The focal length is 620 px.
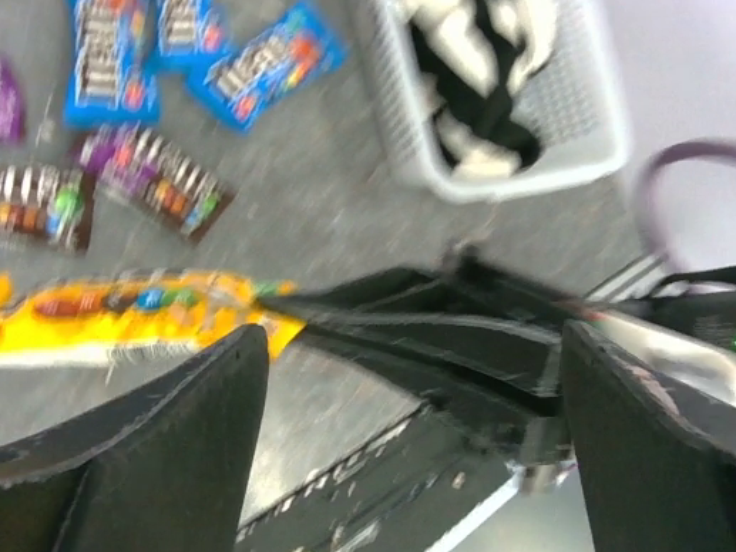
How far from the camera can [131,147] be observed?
0.466m

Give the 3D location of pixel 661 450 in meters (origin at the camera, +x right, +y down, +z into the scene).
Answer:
(0.042, 0.025, 0.085)

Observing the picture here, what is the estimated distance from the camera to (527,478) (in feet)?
0.793

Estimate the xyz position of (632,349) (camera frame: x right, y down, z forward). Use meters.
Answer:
(0.095, 0.026, 0.213)

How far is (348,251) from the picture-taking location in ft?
1.857

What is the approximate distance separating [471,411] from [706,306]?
11.8 cm

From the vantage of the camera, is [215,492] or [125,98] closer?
[215,492]

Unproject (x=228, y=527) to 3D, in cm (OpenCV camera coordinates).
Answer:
(-2.6, 4.8, 12.1)

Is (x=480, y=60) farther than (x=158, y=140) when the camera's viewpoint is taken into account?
Yes

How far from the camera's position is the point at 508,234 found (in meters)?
0.662

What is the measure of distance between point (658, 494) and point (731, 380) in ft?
0.445

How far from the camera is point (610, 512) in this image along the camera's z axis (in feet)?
0.357

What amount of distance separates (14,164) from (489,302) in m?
0.366

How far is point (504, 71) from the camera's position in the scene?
54.9cm

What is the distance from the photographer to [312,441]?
52.9 centimetres

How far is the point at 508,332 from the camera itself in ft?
0.749

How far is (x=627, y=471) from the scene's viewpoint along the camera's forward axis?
0.099 metres

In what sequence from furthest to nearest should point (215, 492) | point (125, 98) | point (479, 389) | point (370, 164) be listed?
point (370, 164) > point (125, 98) > point (479, 389) > point (215, 492)

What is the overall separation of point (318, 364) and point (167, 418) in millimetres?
451

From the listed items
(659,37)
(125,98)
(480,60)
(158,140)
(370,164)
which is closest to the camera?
(125,98)

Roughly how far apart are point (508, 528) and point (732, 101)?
52.2 cm

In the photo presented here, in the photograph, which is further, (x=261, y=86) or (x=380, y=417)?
(x=380, y=417)

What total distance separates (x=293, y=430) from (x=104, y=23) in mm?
347
